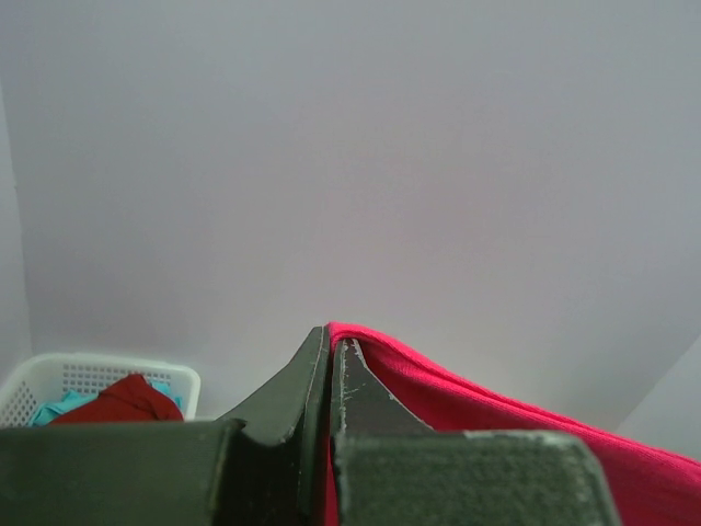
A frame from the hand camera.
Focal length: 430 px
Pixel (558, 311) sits 771 millimetres from the camera.
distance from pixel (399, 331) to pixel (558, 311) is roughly 294 millimetres
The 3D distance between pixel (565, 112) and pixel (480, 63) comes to 145 millimetres.
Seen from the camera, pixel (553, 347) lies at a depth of 820 millimetres.
